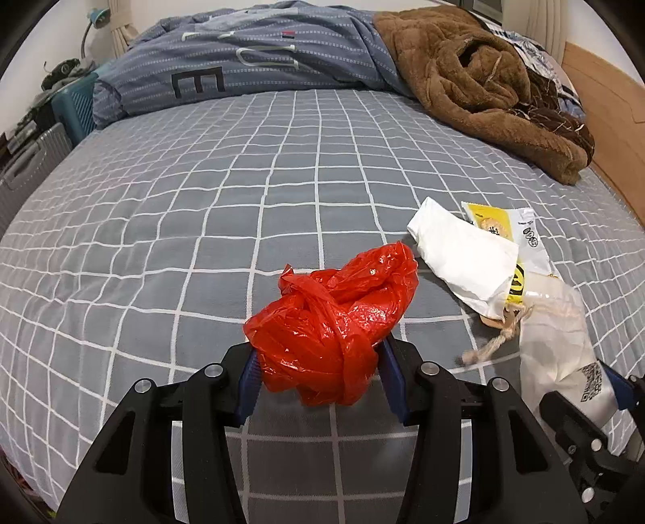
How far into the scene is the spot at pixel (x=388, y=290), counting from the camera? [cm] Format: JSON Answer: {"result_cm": 9.5}
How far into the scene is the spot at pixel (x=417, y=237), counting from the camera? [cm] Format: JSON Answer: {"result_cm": 16.4}
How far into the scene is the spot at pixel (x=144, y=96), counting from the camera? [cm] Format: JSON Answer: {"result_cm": 45.8}
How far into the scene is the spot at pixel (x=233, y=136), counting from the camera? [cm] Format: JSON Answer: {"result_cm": 33.1}
